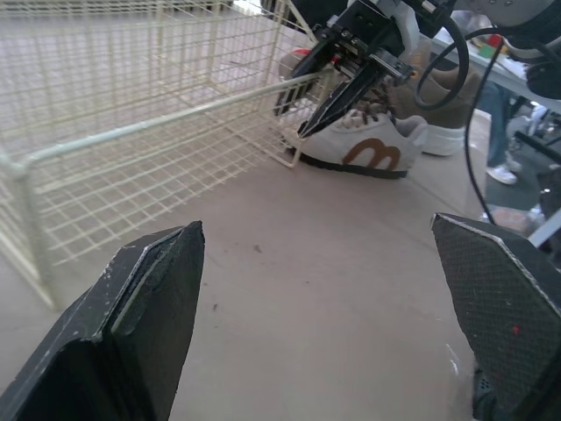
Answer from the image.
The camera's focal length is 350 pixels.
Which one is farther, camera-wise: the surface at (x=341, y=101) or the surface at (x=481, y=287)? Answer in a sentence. The surface at (x=341, y=101) is further.
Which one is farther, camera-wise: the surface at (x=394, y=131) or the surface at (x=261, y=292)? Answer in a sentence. The surface at (x=394, y=131) is further.
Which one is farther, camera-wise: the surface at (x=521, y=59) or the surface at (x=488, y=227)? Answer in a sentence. The surface at (x=521, y=59) is further.
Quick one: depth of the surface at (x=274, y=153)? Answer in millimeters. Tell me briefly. 379mm or so.
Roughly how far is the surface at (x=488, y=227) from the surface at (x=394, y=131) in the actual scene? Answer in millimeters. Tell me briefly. About 298mm.
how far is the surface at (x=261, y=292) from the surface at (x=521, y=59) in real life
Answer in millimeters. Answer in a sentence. That's roughly 329mm.
